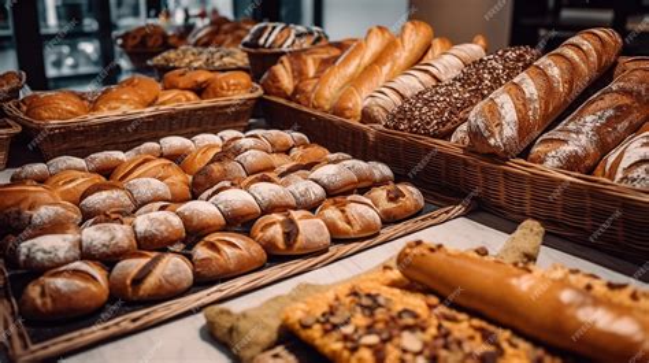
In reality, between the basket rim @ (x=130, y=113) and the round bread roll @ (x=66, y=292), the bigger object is the basket rim.
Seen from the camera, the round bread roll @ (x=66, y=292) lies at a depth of 39 in.
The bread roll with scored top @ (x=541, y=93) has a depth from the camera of 51 in.
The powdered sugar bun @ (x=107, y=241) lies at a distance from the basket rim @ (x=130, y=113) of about 18 in.
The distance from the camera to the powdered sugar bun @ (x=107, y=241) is 42 in.
